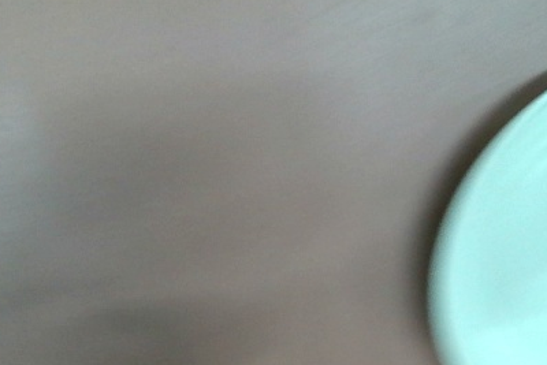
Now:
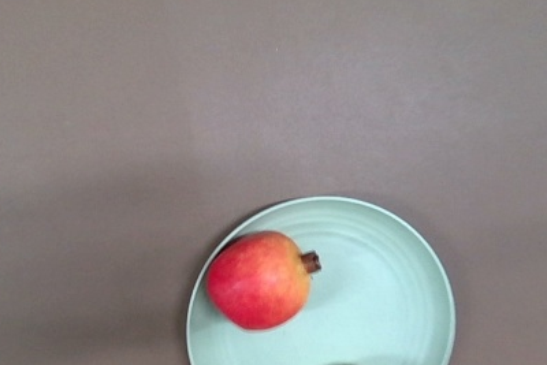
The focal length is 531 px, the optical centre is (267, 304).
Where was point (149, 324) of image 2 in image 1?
[361, 294]
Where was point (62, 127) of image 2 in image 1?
[203, 3]
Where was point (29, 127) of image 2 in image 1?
[153, 13]
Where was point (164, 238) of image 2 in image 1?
[378, 160]
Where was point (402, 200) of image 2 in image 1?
out of view
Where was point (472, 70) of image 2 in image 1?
out of view
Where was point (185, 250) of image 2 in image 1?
[411, 175]
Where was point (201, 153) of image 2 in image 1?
[433, 6]
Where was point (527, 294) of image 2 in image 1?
out of view
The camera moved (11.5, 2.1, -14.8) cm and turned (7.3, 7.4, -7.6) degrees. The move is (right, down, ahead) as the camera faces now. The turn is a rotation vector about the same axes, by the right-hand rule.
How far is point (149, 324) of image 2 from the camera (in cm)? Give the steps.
Same point in image 1: (361, 294)
Lens distortion: small
With the camera's turn undone = (361, 294) rotated by (-7.3, -7.4, 7.6) degrees = (288, 369)
Parallax in x = 288 − 149 = 139 px
Pixels from centre = 288 − 267 = 21 px
Depth = (focal length × move right − pixels from centre × move ahead) / parallax = (531 × 11.5 − 21 × (-14.8)) / 139 = (6106.5 − (-310.8)) / 139 = 6417.3 / 139 = 46.2 cm
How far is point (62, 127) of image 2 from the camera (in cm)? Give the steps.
Same point in image 1: (203, 3)
Lens distortion: small
With the camera's turn undone = (203, 3) rotated by (-7.3, -7.4, 7.6) degrees = (173, 72)
Parallax in x = 173 − 62 = 111 px
Pixels from centre = 173 − 267 = -94 px
Depth = (focal length × move right − pixels from centre × move ahead) / parallax = (531 × 11.5 − (-94) × (-14.8)) / 111 = (6106.5 − 1391.2) / 111 = 4715.3 / 111 = 42.5 cm
